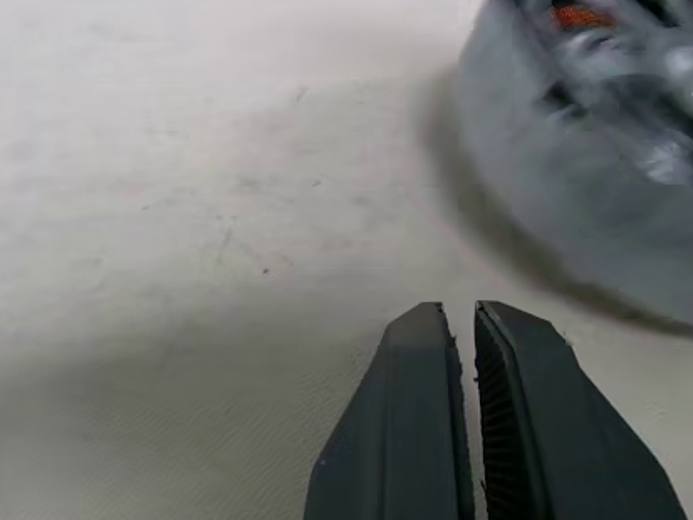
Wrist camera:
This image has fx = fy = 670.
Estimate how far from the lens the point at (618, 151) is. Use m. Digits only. 0.109
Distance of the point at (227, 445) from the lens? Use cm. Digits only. 10.2
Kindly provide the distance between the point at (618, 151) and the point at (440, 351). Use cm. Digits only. 5.4
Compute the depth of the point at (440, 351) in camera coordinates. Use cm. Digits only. 8.0
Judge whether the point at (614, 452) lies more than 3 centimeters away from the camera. yes
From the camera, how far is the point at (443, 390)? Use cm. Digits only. 7.2
